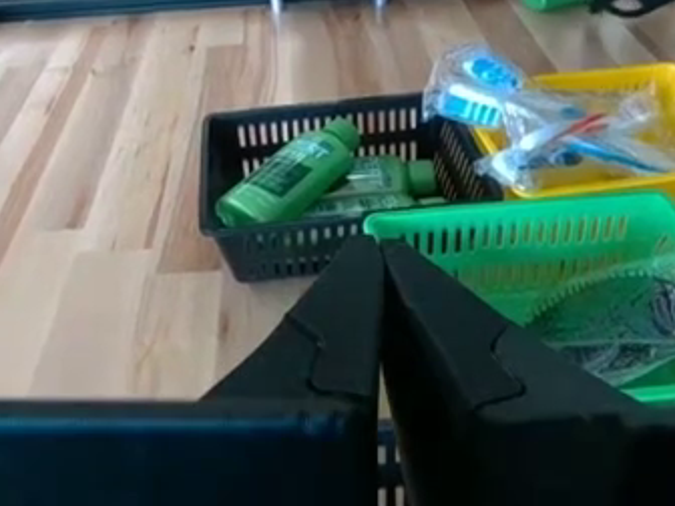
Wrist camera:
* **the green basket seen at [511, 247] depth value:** 33.5 centimetres
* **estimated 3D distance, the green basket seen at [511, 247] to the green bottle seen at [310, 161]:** 11.7 centimetres
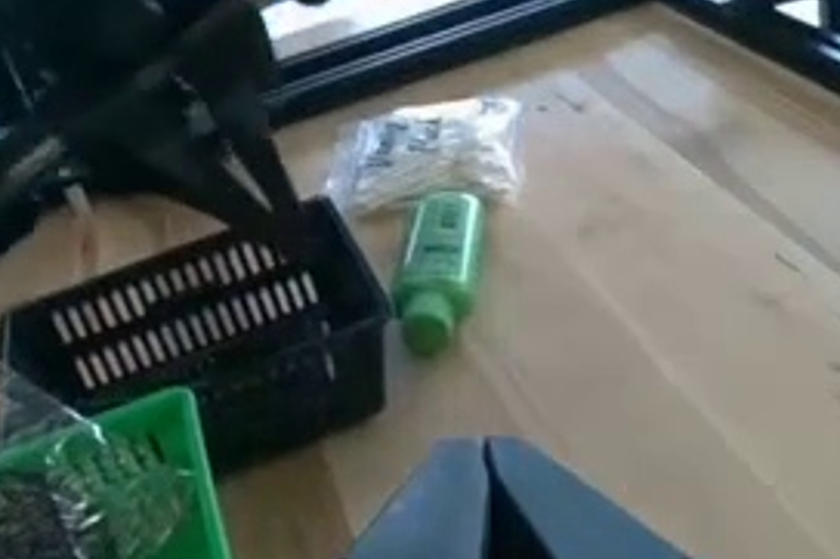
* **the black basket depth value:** 46.3 centimetres
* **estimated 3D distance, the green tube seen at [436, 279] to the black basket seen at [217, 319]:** 10.5 centimetres
